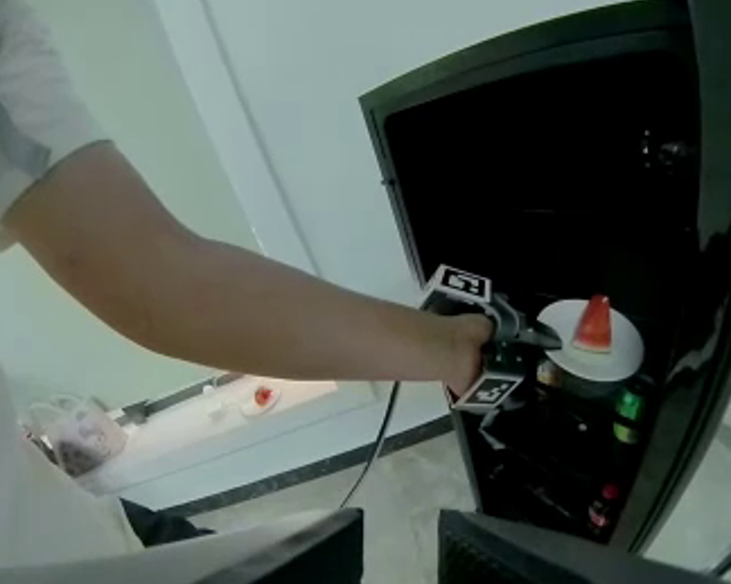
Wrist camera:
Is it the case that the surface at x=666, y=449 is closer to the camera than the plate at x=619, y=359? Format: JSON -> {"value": true}
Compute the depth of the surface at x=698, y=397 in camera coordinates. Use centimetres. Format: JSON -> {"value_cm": 16.1}
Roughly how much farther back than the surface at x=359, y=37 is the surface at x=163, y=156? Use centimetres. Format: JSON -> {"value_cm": 15.7}
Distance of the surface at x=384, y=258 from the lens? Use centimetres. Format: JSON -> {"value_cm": 91.7}
